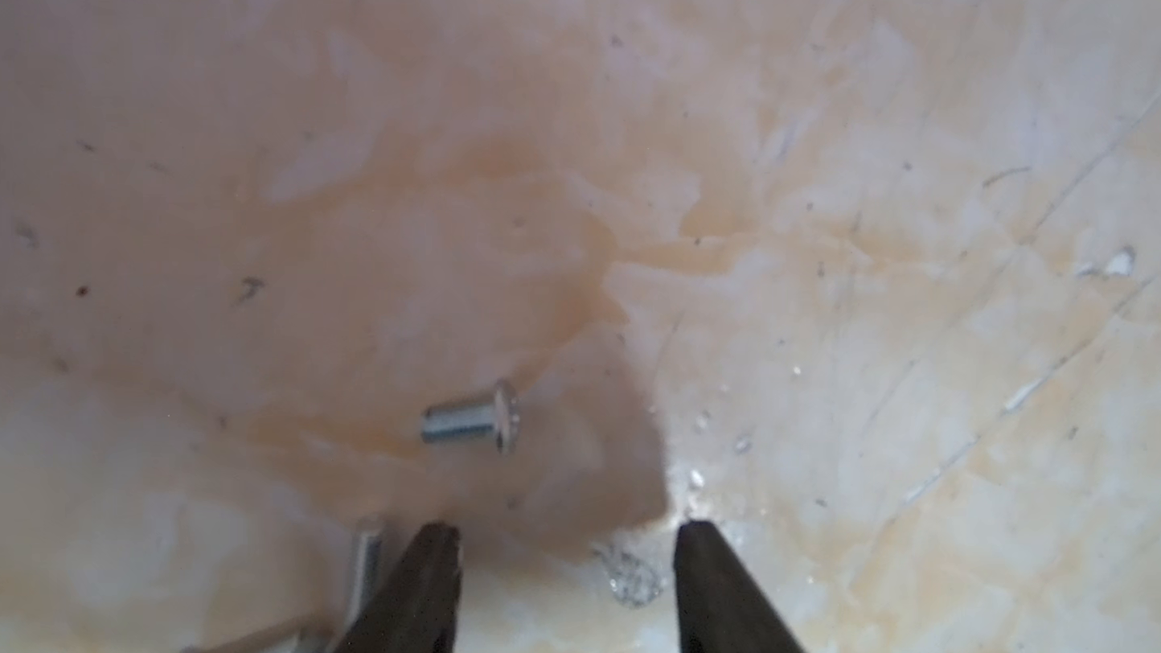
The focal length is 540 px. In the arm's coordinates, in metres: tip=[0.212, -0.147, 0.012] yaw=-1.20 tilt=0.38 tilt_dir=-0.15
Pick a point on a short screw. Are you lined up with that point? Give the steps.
Short screw: at (472, 425)
Going straight down, the gripper lands at: (556, 532)
Offset right in the picture ≈ -0.014 m
Offset up in the picture ≈ 0.021 m
Picture right, in the arm's axes = (cos(yaw), sin(yaw)) = (cos(-1.20), sin(-1.20)) = (0.362, -0.932)
Picture up, in the arm's axes = (-sin(yaw), cos(yaw)) = (0.932, 0.362)
Move = offset right × picture right + offset up × picture up = -0.014 × (0.362, -0.932) + 0.021 × (0.932, 0.362) = (0.015, 0.021) m
New position = tip + move = (0.212, -0.147) + (0.015, 0.021) = (0.227, -0.126) m
Distance to move = √(0.015² + 0.021²) = 0.026 m
Lined up (within 0.02 m)? 0.026 ≥ 0.02, so no
